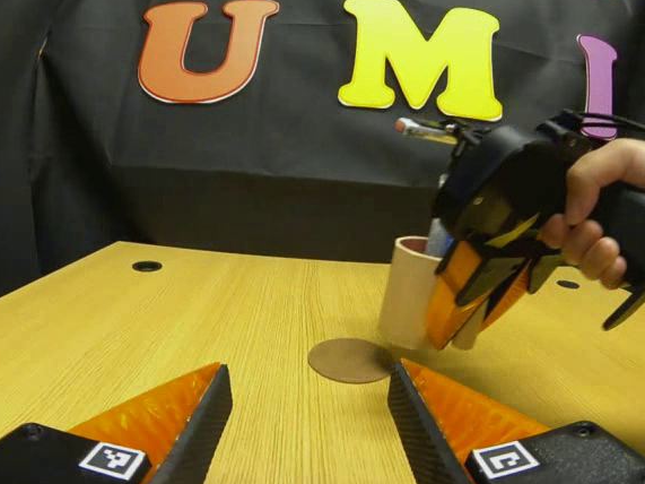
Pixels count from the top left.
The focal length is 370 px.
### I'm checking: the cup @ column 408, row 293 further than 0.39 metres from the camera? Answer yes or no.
no

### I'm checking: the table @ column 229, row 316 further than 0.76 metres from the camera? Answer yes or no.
no

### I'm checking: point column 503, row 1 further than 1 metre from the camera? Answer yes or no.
no

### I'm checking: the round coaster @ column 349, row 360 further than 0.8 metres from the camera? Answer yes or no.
no

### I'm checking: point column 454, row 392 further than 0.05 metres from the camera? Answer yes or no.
yes

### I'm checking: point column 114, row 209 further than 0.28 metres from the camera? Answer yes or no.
yes

